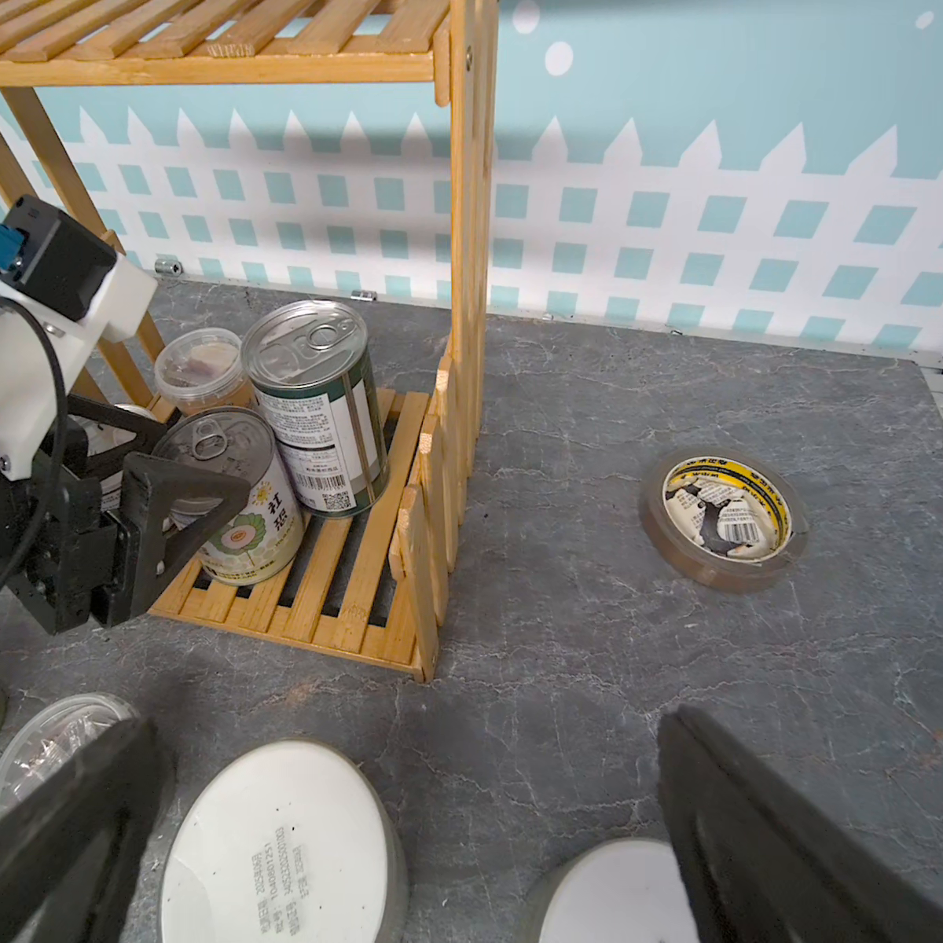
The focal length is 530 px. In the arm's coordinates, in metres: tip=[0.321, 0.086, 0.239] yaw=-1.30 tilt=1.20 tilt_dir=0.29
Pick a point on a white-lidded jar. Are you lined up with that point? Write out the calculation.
White-lidded jar: pixel (201, 371)
Going straight down, the gripper lands at: (440, 896)
Offset right in the image ≈ -0.168 m
Offset up in the image ≈ 0.287 m
Image right, in the arm's axes = (cos(yaw), sin(yaw)) = (cos(-1.30), sin(-1.30)) = (0.267, -0.964)
Image up, in the arm's axes = (-sin(yaw), cos(yaw)) = (0.964, 0.267)
Move = offset right × image right + offset up × image up = -0.168 × (0.267, -0.964) + 0.287 × (0.964, 0.267) = (0.232, 0.239) m
Goal = tip + move = (0.321, 0.086) + (0.232, 0.239) = (0.553, 0.325) m
Length of the move = √(0.232² + 0.239²) = 0.333 m
Lined up (within 0.02 m)? 0.333 ≥ 0.02, so no
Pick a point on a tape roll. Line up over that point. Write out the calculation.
Tape roll: pixel (710, 493)
Going straight down, the gripper lands at: (440, 896)
Offset right in the image ≈ 0.204 m
Offset up in the image ≈ 0.215 m
Image right, in the arm's axes = (cos(yaw), sin(yaw)) = (cos(-1.30), sin(-1.30)) = (0.267, -0.964)
Image up, in the arm's axes = (-sin(yaw), cos(yaw)) = (0.964, 0.267)
Move = offset right × image right + offset up × image up = 0.204 × (0.267, -0.964) + 0.215 × (0.964, 0.267) = (0.262, -0.139) m
Goal = tip + move = (0.321, 0.086) + (0.262, -0.139) = (0.583, -0.053) m
Length of the move = √(0.262² + (-0.139)²) = 0.297 m
Lined up before moving (within 0.02 m)? 0.297 ≥ 0.02, so no
